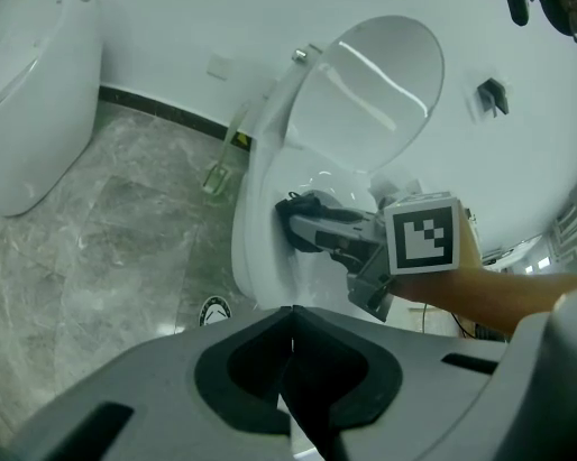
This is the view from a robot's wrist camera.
In camera coordinates, the spot at (x=436, y=312) has a depth of 148.6 cm.
Between the spot at (x=263, y=181) and the spot at (x=427, y=296), the one closer to the camera is the spot at (x=427, y=296).
The distance from the camera to the spot at (x=302, y=146) is 36.2 cm.
From the look of it, the spot at (x=231, y=310) is 55.0 cm from the camera.
The image puts the spot at (x=171, y=254) at a depth of 50.8 cm.
The image puts the spot at (x=433, y=284) at a depth of 15.2 cm.
The vector from the spot at (x=231, y=310) to the spot at (x=171, y=254) has a length of 28.4 cm.
The spot at (x=263, y=181) and the spot at (x=427, y=296) are 31.2 cm apart.
